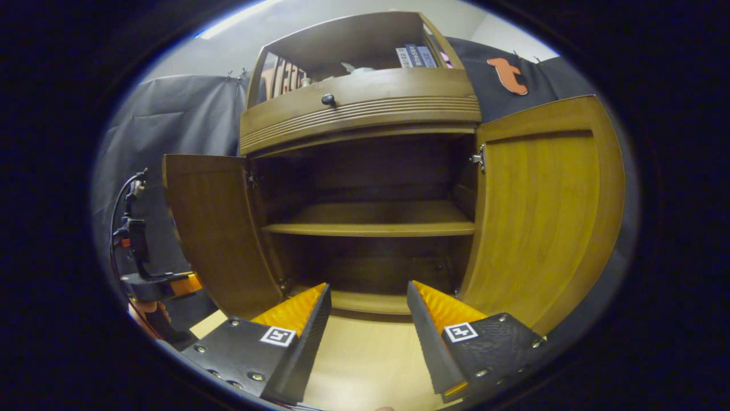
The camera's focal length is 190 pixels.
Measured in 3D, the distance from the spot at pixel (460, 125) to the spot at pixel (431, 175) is 36.6 cm.
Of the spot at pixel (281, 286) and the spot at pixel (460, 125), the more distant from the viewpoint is the spot at pixel (281, 286).
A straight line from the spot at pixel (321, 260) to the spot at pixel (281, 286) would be 30.6 cm long.
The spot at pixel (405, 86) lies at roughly 27.9 cm from the camera.
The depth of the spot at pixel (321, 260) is 80.2 cm.
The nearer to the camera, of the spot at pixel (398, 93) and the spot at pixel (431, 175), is the spot at pixel (398, 93).
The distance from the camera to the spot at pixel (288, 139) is 35.4 cm.
